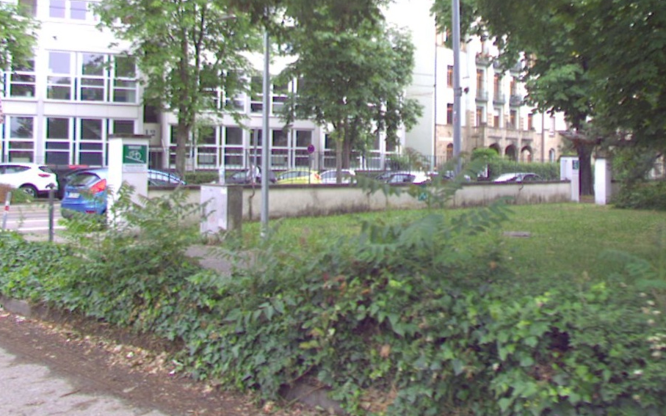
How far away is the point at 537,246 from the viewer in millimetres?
10729

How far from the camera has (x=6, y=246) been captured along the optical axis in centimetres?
816

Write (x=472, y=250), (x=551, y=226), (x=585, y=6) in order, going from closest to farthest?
1. (x=472, y=250)
2. (x=585, y=6)
3. (x=551, y=226)

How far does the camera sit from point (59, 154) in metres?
43.0

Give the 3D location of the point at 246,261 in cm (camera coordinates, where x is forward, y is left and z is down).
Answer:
(999, 115, 69)

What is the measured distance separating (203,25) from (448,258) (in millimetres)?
34475

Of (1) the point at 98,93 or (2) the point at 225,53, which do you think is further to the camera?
(1) the point at 98,93

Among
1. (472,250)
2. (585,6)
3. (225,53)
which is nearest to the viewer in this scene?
(472,250)

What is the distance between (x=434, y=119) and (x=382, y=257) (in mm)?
55853

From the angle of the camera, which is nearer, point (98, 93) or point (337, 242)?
point (337, 242)

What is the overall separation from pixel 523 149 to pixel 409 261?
2670 inches

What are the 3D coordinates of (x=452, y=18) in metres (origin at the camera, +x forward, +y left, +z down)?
(21.94, -3.68, -5.65)

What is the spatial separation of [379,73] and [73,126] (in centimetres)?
2578

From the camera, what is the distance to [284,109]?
175ft

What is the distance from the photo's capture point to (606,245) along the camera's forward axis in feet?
34.8

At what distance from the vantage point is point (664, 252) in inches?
372

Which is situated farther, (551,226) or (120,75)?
(120,75)

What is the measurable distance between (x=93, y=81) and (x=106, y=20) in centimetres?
484

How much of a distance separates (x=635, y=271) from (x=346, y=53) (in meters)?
15.7

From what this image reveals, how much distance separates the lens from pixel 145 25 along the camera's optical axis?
36278mm

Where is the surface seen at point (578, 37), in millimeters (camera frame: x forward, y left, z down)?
(12510, -4336, -2916)

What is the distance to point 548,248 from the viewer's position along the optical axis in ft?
33.7

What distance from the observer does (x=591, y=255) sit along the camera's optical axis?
9.55 m
